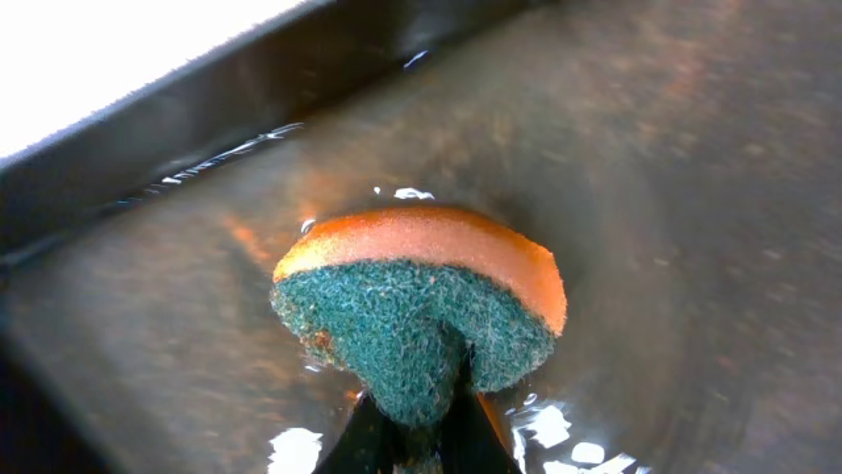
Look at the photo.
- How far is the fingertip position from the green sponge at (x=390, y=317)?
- 2.5 centimeters away.
